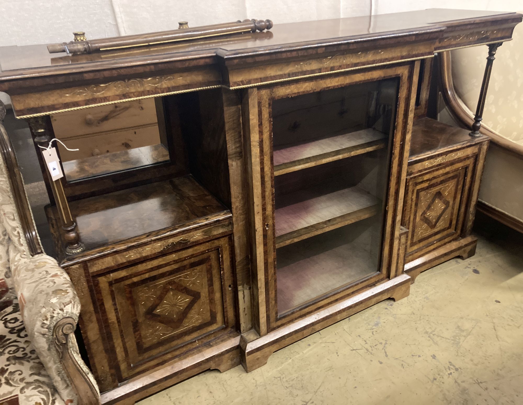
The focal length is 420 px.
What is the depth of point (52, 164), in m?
0.884
